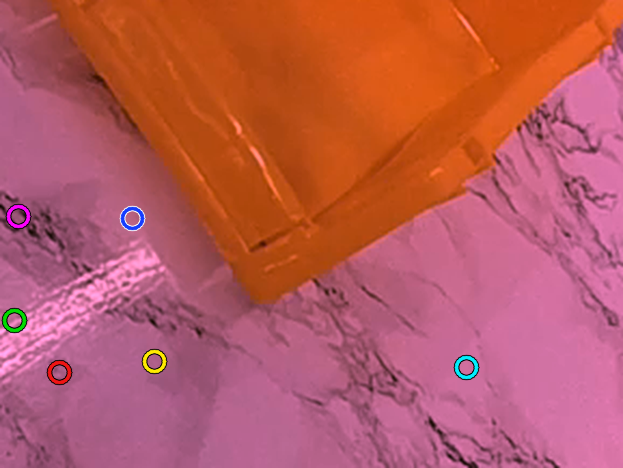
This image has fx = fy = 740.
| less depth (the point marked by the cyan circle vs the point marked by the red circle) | The point marked by the red circle |
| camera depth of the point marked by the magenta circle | 0.22 meters |
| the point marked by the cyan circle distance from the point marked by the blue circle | 0.14 meters |
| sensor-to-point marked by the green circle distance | 0.21 meters |
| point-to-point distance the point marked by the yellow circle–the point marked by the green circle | 0.05 meters |
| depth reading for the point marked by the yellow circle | 0.23 meters |
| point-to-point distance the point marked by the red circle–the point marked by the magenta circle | 0.05 meters |
